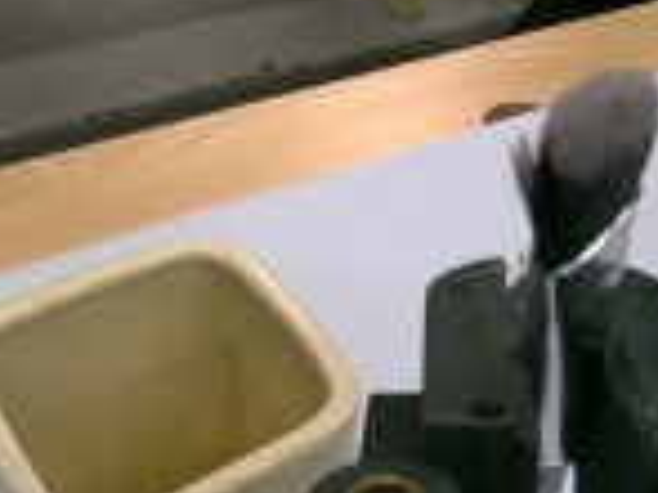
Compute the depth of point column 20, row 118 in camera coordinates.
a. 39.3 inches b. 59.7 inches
b. 59.7 inches
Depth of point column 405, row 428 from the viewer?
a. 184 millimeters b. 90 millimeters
b. 90 millimeters
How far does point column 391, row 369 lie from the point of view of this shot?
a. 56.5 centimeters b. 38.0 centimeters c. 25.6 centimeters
b. 38.0 centimeters
